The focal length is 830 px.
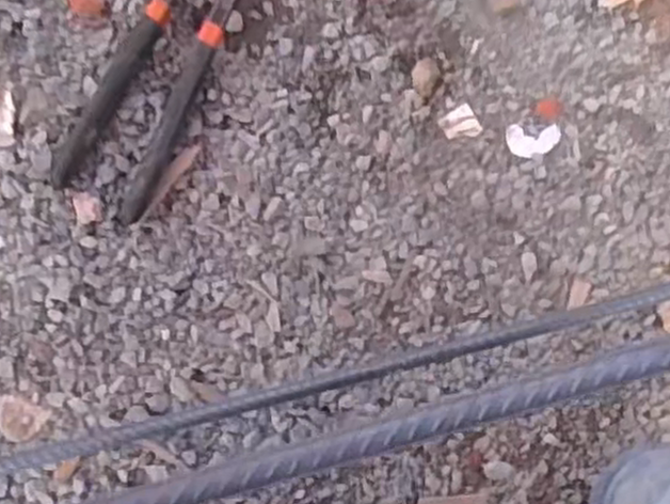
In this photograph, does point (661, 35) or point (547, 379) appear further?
point (661, 35)

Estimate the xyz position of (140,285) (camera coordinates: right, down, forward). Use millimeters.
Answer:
(-118, 21, 516)

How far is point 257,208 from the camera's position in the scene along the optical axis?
51.9cm

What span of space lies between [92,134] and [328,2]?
0.543 feet

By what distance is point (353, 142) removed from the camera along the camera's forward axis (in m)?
0.526

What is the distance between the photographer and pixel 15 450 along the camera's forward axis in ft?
1.650

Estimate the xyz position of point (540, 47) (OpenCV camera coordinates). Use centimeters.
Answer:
(13.3, -13.0, 54.0)

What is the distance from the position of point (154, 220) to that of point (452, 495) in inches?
10.03

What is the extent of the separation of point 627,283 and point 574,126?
10.8cm

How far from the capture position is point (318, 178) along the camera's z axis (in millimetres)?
523

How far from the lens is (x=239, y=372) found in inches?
20.32

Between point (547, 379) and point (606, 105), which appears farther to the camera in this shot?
point (606, 105)

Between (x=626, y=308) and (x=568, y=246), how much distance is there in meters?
0.056

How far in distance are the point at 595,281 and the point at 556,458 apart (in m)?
0.119

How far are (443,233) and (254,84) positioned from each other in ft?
0.488

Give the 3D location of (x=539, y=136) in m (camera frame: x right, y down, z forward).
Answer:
(0.132, -0.074, 0.536)

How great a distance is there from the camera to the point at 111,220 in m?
0.515

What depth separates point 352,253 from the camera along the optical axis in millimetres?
524

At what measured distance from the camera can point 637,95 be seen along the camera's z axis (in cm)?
53.9

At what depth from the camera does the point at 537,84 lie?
538 mm
